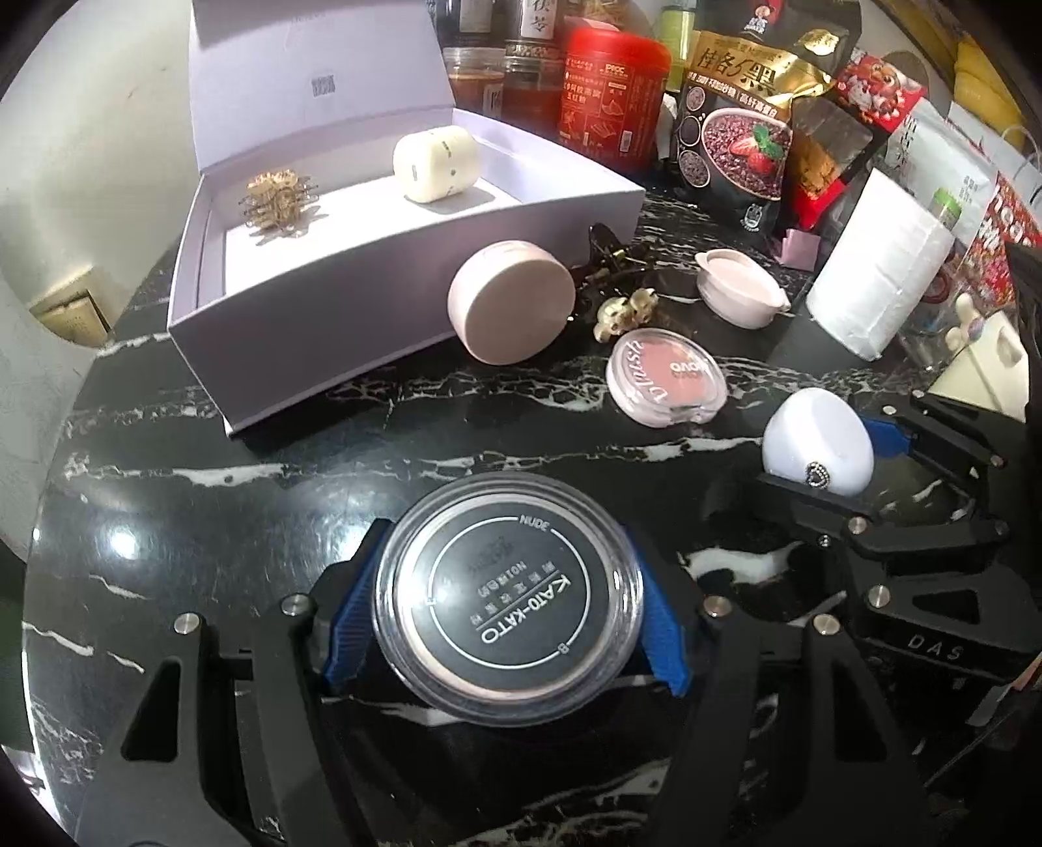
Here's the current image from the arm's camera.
farther from camera: the gold hair clip or the pink round case? gold hair clip
Estimate, in the real 3D scene, the distance from the gold hair clip at (281, 199) to the open lilac box at (404, 261). Use centimeters. Leave out the unit. 16.8
gripper aperture needed for the pink round case (centimeters)? Leave out the unit. 4.7
What's the distance between the cream jar at (435, 163) and the pink round case at (512, 310) (centimeters)? Leave out the unit. 15.3
What is the true 3D distance from the black marble table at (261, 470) to the black lid at (508, 597) (centimeters)? Leave out the unit. 10.9
From this vantage point, how far off is the pink blush compact (centimeters)? Leave out the unit. 16.2
